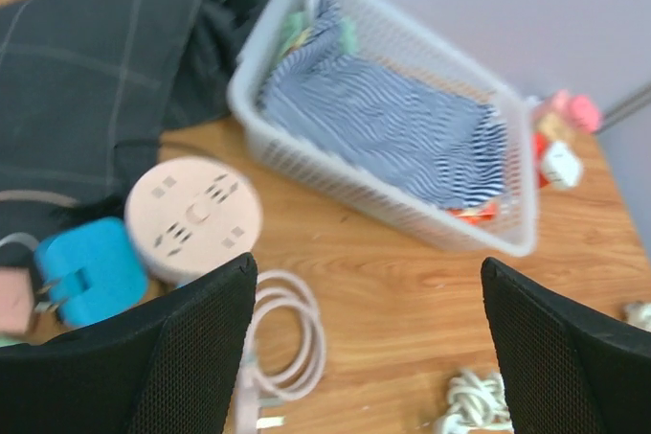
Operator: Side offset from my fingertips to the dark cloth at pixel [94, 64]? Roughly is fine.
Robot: left 232 mm
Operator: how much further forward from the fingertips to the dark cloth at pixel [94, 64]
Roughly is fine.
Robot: ~224 mm
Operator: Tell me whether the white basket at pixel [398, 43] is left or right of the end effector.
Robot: right
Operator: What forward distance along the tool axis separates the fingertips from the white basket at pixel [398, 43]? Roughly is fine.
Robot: ~419 mm
